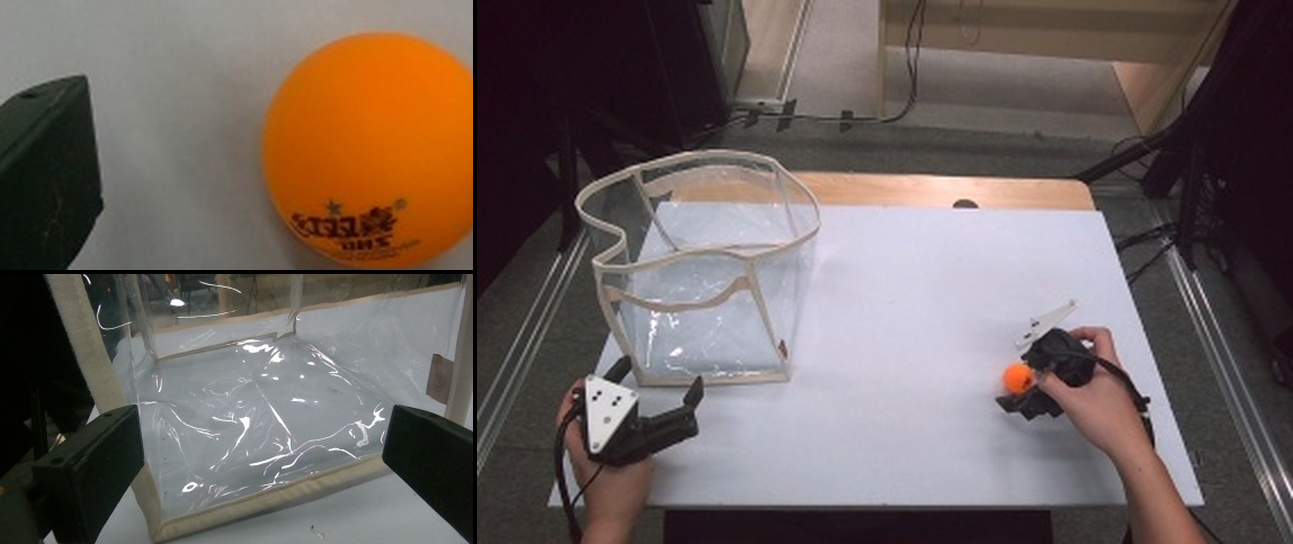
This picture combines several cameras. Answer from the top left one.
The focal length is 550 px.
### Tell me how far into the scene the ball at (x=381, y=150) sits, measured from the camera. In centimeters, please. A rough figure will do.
About 8 centimeters.

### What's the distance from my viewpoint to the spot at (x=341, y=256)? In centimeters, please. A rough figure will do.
About 9 centimeters.

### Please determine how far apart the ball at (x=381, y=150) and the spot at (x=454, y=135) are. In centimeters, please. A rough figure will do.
About 1 centimeter.

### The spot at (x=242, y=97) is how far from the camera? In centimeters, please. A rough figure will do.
About 12 centimeters.

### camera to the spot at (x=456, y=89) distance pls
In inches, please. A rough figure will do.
About 3 inches.

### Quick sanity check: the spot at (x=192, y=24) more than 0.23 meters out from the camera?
No.

